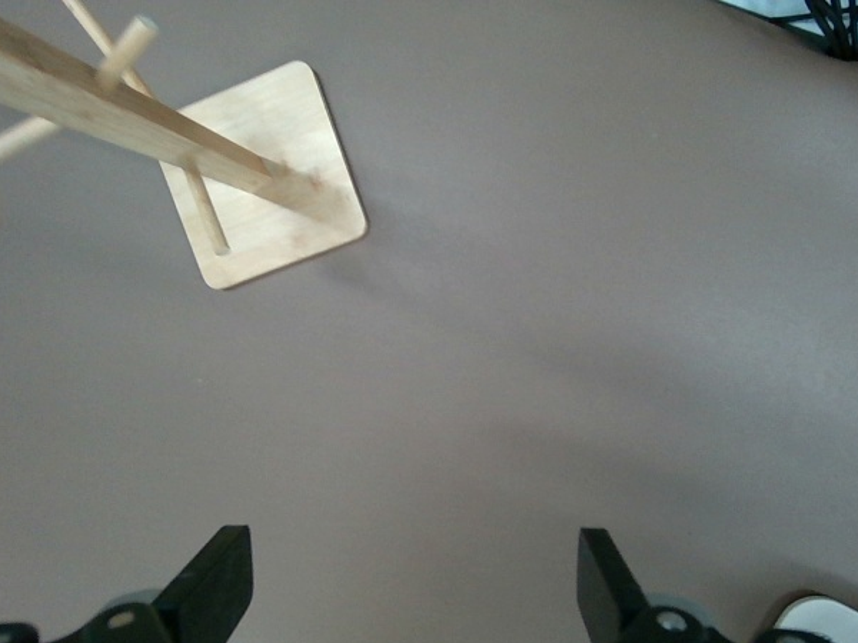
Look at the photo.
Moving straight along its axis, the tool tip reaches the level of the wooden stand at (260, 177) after 12.9 inches.
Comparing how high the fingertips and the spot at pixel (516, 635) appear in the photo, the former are higher.
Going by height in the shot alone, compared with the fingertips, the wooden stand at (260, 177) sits higher.
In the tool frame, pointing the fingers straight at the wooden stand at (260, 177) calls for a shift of 6.0 inches to the left and 7.1 inches up.
